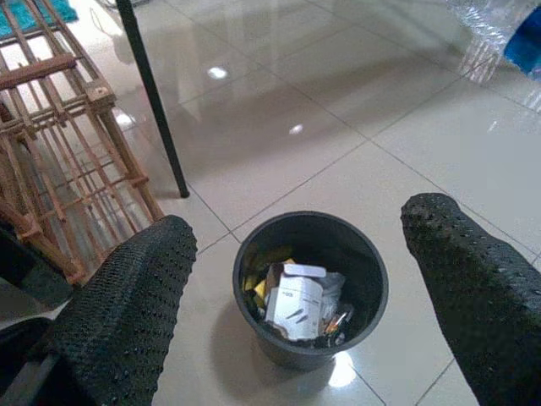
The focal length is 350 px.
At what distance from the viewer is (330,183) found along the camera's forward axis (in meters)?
0.963

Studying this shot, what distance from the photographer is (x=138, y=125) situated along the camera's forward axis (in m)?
1.115

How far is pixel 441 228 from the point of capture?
0.082 metres

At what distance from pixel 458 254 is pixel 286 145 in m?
0.990

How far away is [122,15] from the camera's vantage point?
57.1 centimetres

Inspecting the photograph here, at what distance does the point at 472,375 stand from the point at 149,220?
2.918 ft

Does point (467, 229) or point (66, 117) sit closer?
point (467, 229)

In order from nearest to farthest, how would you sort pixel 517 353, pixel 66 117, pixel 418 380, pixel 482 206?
1. pixel 517 353
2. pixel 66 117
3. pixel 418 380
4. pixel 482 206

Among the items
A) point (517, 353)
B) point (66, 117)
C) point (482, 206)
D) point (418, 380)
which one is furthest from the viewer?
point (482, 206)

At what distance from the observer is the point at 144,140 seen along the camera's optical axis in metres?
1.074

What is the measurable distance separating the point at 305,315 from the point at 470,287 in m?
0.579

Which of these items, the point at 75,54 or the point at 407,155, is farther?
the point at 407,155

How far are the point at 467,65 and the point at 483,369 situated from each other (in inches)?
58.34

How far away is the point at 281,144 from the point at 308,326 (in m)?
0.595

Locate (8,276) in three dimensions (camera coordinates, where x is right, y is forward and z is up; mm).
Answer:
(-483, 622, -134)

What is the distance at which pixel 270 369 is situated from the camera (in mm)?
687

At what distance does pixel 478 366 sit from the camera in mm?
67

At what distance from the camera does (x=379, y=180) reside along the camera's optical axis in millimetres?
967

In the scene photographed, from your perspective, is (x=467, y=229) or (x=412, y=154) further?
(x=412, y=154)

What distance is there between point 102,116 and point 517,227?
0.977 meters

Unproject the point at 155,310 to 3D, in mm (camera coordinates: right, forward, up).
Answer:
(-25, 74, -23)

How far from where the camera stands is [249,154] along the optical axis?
1030 mm

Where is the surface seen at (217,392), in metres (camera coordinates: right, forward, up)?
(-0.110, 0.662, -0.367)
